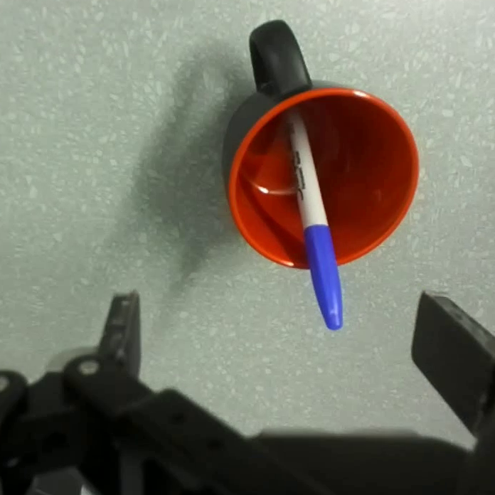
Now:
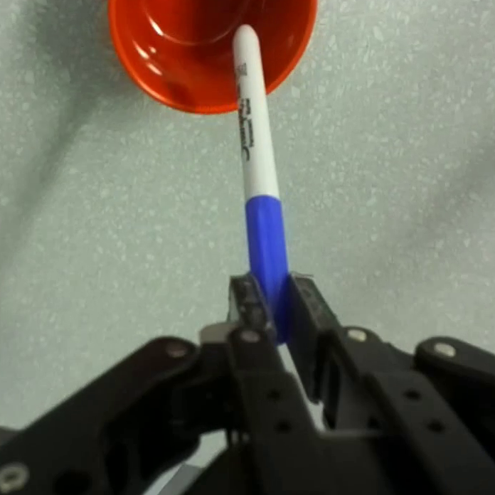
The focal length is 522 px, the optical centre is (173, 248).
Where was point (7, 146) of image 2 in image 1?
hidden
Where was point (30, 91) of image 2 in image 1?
[143, 249]
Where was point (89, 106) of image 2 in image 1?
[197, 256]
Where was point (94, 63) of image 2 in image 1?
[200, 219]
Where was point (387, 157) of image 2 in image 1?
[490, 270]
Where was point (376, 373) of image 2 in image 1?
on the gripper
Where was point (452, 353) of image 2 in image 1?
on the gripper
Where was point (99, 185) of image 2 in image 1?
[207, 325]
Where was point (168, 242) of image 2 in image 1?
[277, 372]
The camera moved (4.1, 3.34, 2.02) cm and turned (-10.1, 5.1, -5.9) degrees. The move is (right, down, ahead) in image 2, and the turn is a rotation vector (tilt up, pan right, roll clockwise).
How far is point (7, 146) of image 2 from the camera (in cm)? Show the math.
Same point in image 1: hidden, so can't triangulate
Depth by eye ~ 34.8 cm
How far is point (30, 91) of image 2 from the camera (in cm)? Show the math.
Same point in image 1: (143, 249)
Lens distortion: small
Without the rotation = (143, 249) rotated by (10.1, -5.1, 5.9) degrees = (100, 150)
Parallax in x = 100 - 30 = 70 px
Pixels from centre = 100 - 173 = -73 px
Depth = (focal length * move right - pixels from centre * move ahead) / parallax = (522 * 4.1 - (-73) * 2.02) / 70 = (2140.2 - (-147.46)) / 70 = 2287.66 / 70 = 32.7 cm
